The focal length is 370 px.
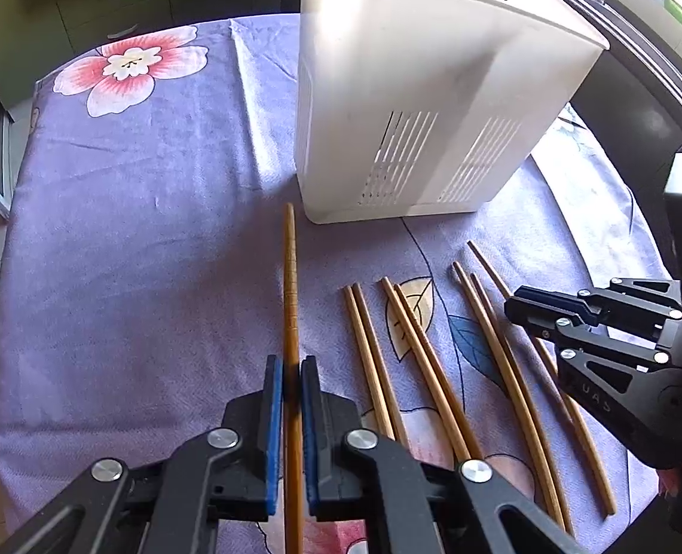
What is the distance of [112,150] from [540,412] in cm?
35.6

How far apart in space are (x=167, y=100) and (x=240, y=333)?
0.698ft

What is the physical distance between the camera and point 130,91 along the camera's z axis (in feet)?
0.853

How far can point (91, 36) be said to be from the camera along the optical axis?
1.037 m

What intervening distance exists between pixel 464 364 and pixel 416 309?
0.147ft

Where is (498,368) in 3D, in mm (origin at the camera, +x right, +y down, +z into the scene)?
(100, 56, 210)

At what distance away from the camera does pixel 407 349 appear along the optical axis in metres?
0.205

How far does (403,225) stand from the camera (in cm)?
24.0

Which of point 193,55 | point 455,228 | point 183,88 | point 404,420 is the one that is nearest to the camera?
point 404,420

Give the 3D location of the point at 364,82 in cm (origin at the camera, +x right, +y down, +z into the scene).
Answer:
(1.1, -7.5, 12.8)

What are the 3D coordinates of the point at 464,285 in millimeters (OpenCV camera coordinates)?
(79, 5, 227)

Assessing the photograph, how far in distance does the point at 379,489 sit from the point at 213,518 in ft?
0.116

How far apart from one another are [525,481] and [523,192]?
0.720 feet

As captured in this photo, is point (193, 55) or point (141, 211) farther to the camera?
point (193, 55)

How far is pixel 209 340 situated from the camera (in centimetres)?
18.7

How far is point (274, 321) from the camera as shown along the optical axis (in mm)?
198

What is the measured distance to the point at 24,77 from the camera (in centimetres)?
95.1

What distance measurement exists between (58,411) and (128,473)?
148 mm

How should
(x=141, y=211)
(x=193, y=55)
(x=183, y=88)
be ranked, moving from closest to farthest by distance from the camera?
(x=141, y=211) → (x=183, y=88) → (x=193, y=55)

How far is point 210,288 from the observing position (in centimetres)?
19.9

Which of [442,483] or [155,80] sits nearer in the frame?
[442,483]

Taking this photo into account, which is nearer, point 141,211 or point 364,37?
point 364,37

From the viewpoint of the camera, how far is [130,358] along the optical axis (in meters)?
0.173
